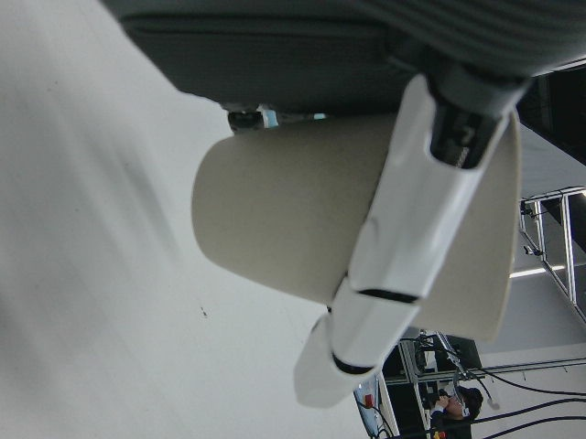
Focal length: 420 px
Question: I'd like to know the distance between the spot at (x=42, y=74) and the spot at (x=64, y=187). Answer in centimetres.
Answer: 6.3 centimetres

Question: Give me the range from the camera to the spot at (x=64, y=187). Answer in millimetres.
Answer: 230 millimetres

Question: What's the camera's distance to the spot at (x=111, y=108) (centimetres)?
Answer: 28.0 centimetres

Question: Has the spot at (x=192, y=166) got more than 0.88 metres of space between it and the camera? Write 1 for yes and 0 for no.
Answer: 0

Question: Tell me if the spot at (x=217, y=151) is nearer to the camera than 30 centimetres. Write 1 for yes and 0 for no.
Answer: 1

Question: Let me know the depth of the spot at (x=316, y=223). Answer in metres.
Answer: 0.111 metres

